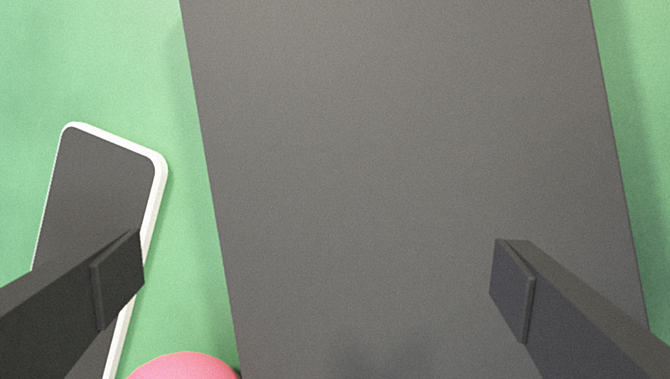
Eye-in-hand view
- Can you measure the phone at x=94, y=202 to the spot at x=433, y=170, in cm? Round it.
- 18 cm
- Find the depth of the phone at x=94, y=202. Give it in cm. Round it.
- 26 cm
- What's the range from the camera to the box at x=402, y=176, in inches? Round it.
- 7 in
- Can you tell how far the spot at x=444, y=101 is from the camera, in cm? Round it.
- 18 cm
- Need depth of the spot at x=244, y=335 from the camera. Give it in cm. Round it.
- 21 cm
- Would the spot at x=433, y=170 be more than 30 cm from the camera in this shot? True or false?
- false
